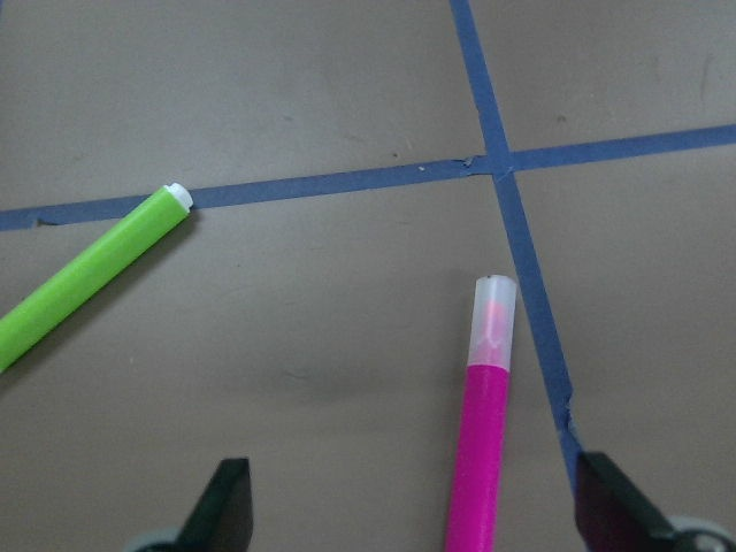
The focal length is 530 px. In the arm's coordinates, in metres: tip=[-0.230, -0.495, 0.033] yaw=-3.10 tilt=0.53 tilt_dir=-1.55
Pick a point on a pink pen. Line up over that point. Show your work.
Pink pen: pixel (472, 523)
Where the gripper would land: (403, 475)
Gap right in the image ≈ 0.020 m
Gap up in the image ≈ -0.016 m
Image right, in the arm's axes = (cos(yaw), sin(yaw)) = (cos(-3.10), sin(-3.10)) = (-0.999, -0.042)
Image up, in the arm's axes = (-sin(yaw), cos(yaw)) = (0.042, -0.999)
Move = gap right × image right + gap up × image up = 0.020 × (-0.999, -0.042) + (-0.016) × (0.042, -0.999) = (-0.021, 0.015) m
New position = tip + move = (-0.230, -0.495) + (-0.021, 0.015) = (-0.251, -0.480) m
Distance to move = √((-0.021)² + 0.015²) = 0.026 m
Lined up already (within 0.02 m)? 0.026 ≥ 0.02, so no
